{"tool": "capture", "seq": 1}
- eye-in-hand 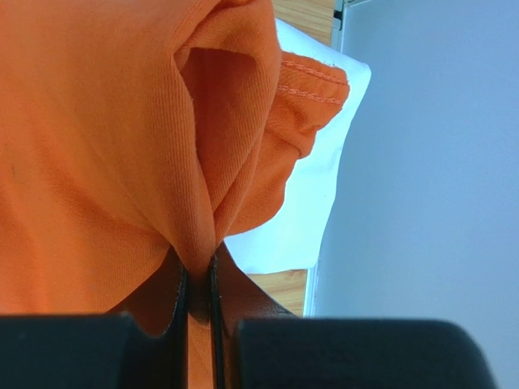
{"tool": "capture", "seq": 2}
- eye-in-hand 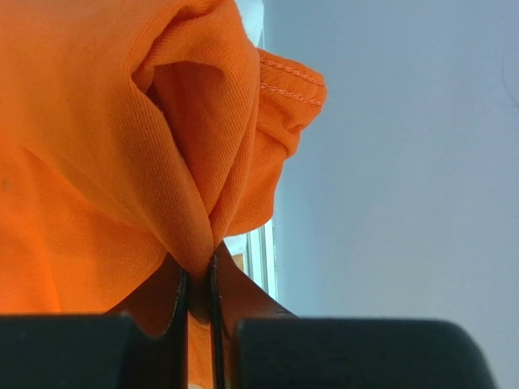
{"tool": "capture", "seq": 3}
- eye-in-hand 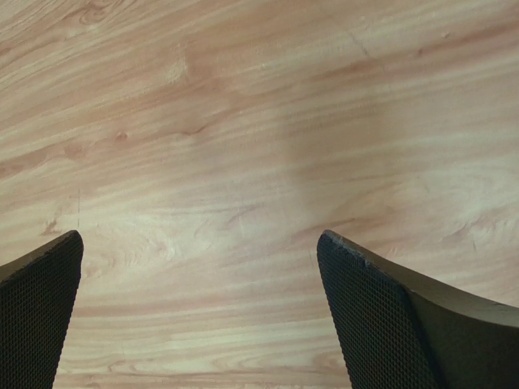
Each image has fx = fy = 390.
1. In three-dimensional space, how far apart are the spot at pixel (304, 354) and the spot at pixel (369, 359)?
17.6 cm
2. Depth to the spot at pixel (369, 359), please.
11.1 cm
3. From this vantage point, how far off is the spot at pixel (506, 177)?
23.2 cm
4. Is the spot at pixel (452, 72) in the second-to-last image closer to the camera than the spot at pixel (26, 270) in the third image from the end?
no
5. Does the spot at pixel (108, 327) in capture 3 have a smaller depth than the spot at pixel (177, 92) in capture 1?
no
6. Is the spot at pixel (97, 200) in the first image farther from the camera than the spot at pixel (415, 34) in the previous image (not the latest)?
no
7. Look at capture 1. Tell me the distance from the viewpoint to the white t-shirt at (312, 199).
37.5 cm
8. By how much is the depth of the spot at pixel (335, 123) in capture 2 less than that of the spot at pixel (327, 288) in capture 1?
14.8 cm
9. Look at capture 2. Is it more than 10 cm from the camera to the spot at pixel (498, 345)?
yes
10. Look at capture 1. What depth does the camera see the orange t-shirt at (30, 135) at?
15.9 cm
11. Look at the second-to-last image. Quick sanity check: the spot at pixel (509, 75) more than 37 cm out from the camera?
no
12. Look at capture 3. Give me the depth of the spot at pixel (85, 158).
30.2 cm
